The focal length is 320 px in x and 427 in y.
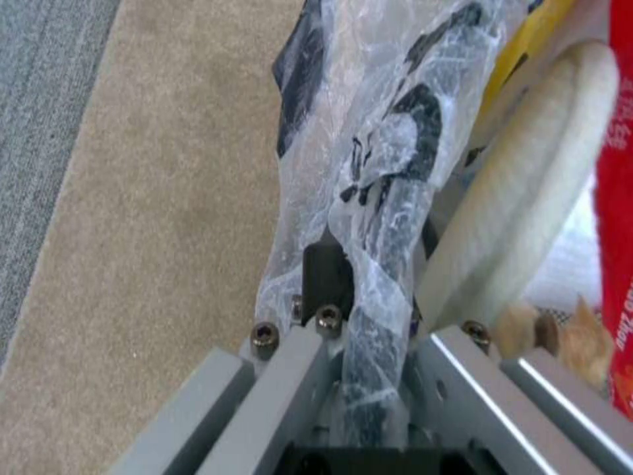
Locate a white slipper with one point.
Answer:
[521, 191]

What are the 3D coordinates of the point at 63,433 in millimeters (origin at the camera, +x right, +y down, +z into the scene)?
(-296, 168, 370)

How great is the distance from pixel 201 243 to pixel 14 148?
29.3 cm

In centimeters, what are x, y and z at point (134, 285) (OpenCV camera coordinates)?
(-23.1, 4.3, 40.4)

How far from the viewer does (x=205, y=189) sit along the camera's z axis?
42.8 cm

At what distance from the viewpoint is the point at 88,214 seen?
0.422 meters

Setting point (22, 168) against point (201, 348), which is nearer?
point (201, 348)

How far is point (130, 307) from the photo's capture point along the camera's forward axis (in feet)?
1.309

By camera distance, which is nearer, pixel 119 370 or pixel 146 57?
pixel 119 370

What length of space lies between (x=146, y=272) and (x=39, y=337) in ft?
0.464

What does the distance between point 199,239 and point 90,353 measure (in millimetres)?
166

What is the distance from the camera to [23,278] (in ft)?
1.344

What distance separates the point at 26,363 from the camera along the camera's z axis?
1.271 feet

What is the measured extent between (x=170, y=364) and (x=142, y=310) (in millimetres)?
64

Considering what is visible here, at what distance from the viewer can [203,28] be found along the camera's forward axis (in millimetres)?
472

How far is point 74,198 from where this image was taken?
42.6 centimetres

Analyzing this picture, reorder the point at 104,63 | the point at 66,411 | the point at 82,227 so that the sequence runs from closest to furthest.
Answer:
the point at 66,411 < the point at 82,227 < the point at 104,63

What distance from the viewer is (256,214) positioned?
1.384 feet
